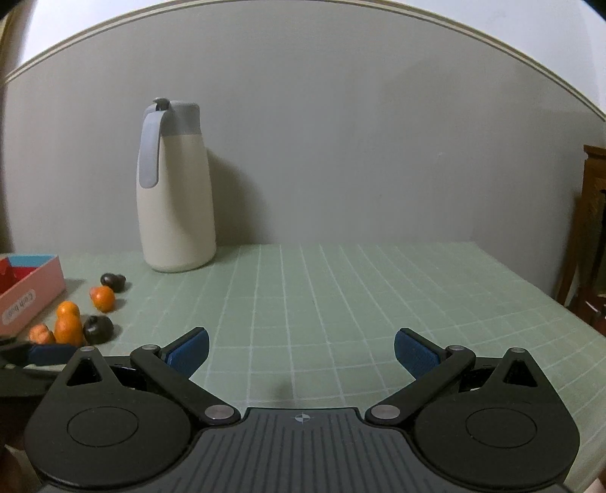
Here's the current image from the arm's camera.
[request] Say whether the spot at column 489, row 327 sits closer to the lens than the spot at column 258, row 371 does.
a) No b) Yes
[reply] a
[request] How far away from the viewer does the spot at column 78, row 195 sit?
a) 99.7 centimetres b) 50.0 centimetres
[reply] b
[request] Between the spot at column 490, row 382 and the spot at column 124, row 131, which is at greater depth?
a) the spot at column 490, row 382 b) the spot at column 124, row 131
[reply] b
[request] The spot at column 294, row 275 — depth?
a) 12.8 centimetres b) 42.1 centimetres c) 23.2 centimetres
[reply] b
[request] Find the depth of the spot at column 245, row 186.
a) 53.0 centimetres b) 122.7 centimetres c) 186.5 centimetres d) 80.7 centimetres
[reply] a
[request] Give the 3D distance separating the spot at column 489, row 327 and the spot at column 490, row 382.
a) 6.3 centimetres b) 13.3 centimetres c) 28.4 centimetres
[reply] c
